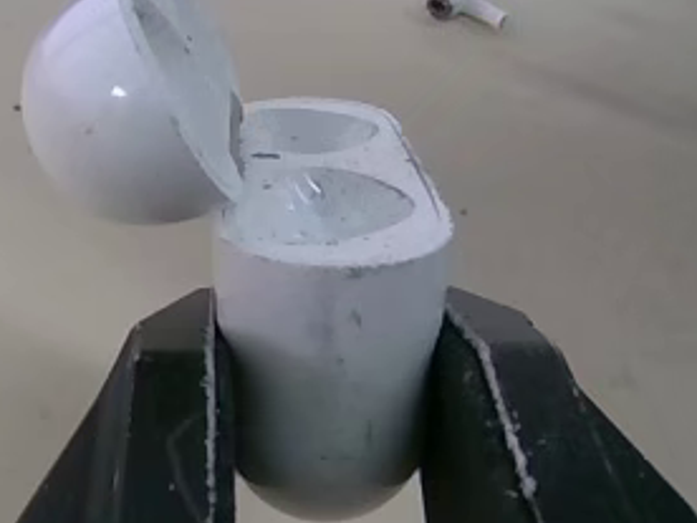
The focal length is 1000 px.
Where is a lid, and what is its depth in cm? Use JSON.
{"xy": [130, 99], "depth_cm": 7.2}
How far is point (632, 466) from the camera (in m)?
0.069
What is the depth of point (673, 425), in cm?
18.1
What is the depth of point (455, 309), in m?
0.086
